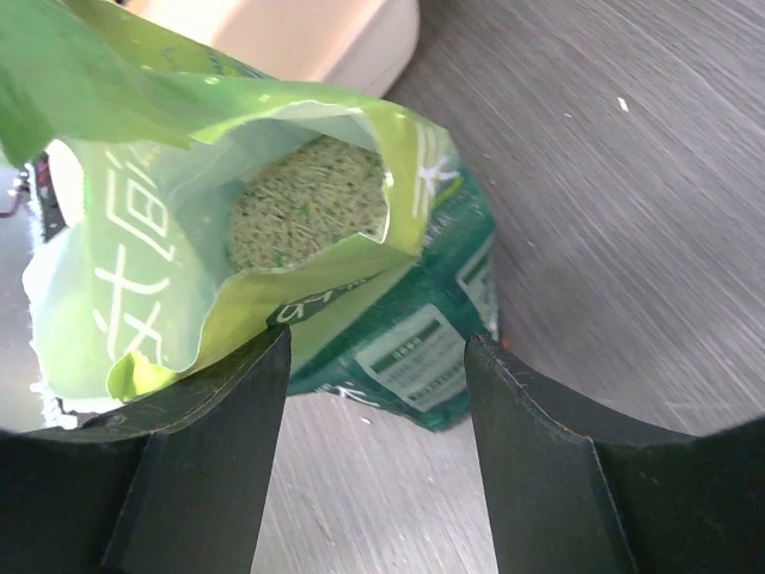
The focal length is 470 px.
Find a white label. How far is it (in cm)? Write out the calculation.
Pixel: (415, 359)
Edge pixels: (386, 388), (459, 336)
Size in pixels = sqrt((459 - 386)^2 + (388 - 336)^2) = 90 px
Actual size: about 4.3 cm
Depth = focal length * actual size / size in pixels = 470 * 4.3 / 90 = 22.5 cm
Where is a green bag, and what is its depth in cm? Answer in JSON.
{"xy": [163, 118], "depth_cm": 12.6}
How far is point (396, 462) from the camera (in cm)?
30.1
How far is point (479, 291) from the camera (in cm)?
22.0
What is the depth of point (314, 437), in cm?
33.4
